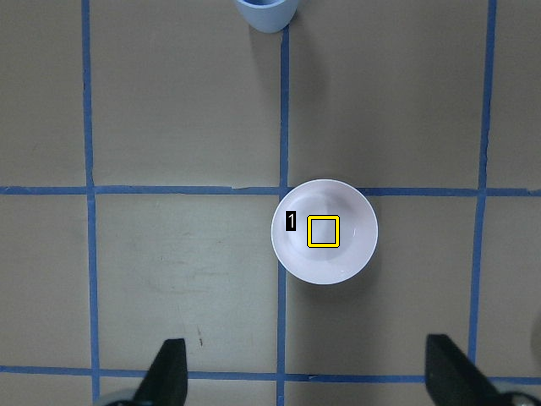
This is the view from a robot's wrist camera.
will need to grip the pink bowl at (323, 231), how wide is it 121 mm.
